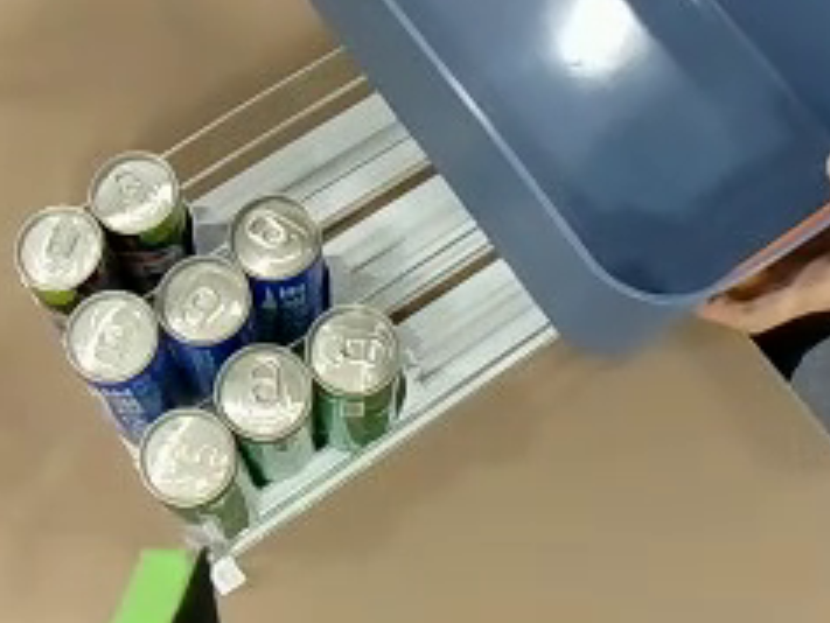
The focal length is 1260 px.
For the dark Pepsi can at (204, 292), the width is five centimetres.
